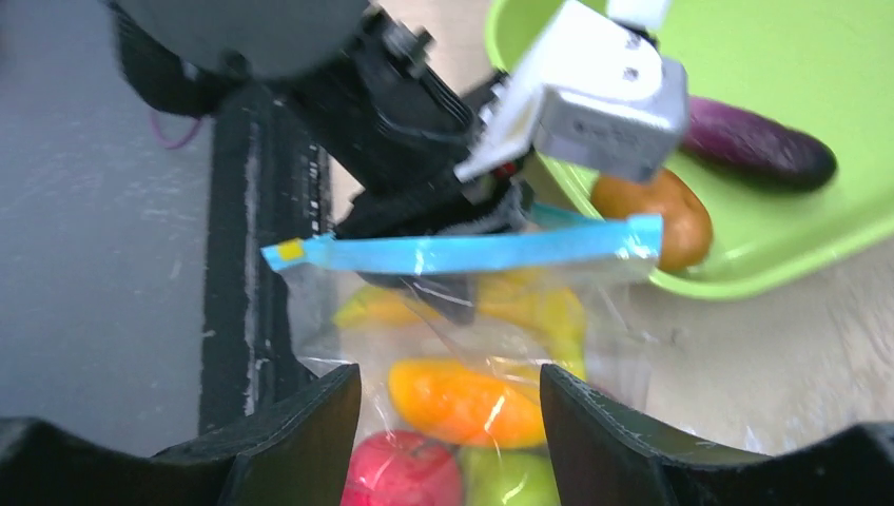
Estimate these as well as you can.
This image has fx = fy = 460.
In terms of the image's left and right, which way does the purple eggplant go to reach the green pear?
left
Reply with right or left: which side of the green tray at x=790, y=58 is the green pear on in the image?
left
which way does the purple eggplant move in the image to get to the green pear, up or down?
down
